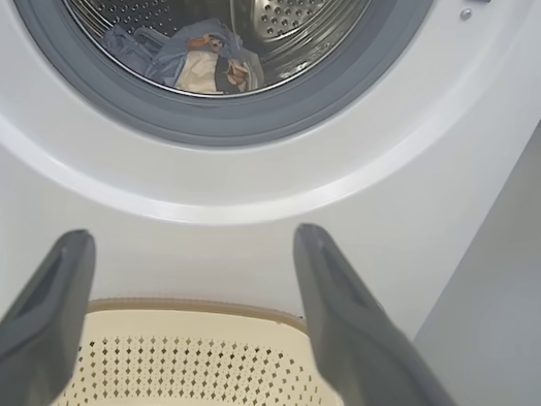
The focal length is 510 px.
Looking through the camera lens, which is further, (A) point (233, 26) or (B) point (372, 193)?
(A) point (233, 26)

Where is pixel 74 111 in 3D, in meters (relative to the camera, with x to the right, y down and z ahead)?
(-0.165, -0.077, 0.403)

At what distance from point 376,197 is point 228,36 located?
26.6 cm

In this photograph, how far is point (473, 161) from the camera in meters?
0.47

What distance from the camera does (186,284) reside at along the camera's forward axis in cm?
52.8

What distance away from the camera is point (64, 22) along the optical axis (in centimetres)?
35.9

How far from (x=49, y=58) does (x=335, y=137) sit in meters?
0.26

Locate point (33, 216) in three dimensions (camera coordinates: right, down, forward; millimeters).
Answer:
(-218, 14, 444)

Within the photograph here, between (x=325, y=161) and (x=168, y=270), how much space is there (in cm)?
19.1

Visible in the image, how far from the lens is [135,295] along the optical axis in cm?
52.7

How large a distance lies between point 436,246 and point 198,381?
288 millimetres

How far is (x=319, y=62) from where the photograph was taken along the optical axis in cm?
45.0

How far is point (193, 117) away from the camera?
0.43 m

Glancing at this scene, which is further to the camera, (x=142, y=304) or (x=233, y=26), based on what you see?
(x=233, y=26)

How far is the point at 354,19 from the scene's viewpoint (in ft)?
1.41

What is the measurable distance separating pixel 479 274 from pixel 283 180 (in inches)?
19.35

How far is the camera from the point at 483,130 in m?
0.46

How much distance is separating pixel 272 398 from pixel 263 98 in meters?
0.32

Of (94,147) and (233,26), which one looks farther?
(233,26)

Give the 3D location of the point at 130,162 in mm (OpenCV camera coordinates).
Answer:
(-127, -36, 445)

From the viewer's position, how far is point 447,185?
489 millimetres
